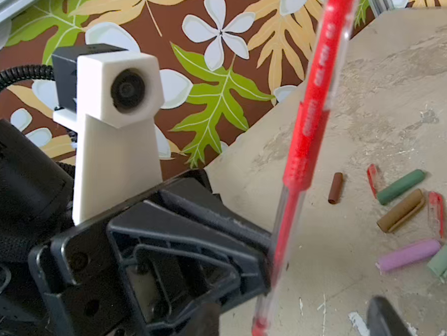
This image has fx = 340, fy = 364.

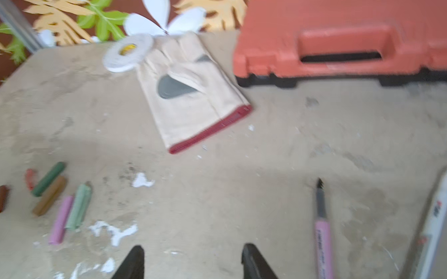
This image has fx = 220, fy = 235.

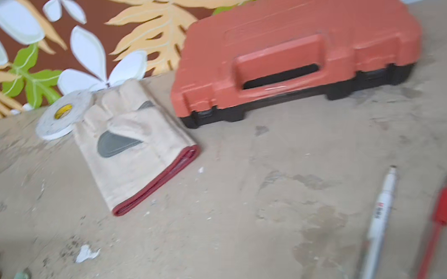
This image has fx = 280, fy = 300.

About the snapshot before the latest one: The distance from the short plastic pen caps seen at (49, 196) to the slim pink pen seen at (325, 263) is 347 millimeters.
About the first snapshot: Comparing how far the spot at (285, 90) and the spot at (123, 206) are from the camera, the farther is the spot at (285, 90).
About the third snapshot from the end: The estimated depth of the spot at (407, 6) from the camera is 686 millimeters.
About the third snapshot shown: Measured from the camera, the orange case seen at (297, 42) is 349 millimeters away.
